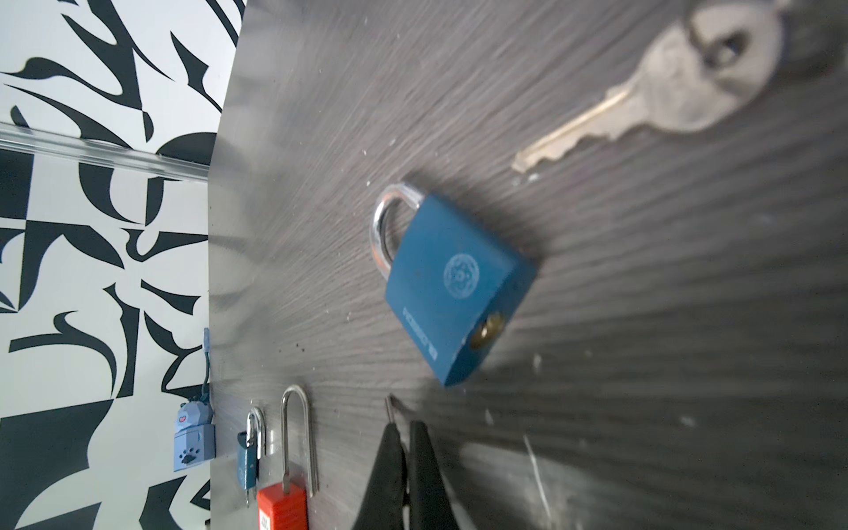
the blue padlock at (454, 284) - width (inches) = 1.4
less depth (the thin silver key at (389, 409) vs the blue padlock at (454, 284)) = blue padlock
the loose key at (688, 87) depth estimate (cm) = 5.0
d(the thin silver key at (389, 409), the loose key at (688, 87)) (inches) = 4.6
